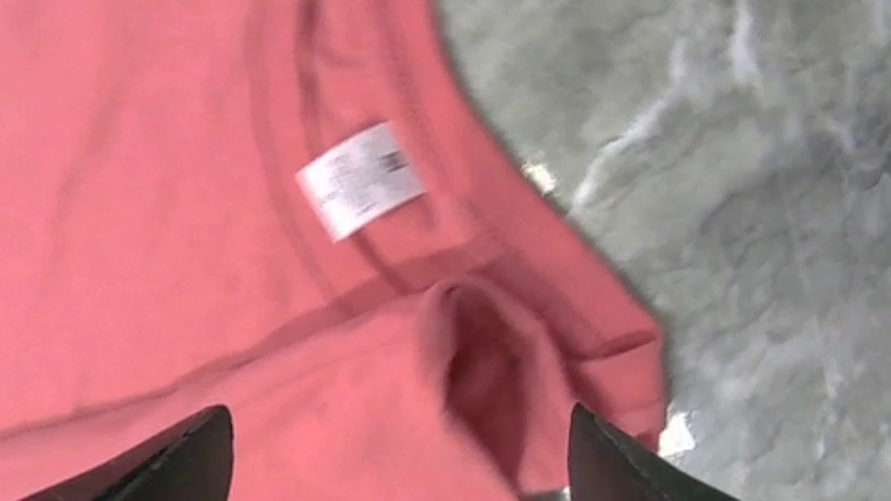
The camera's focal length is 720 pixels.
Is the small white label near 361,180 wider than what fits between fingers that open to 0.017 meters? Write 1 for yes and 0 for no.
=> 1
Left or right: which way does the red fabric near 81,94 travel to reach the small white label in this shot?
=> right
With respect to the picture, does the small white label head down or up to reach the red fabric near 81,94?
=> up
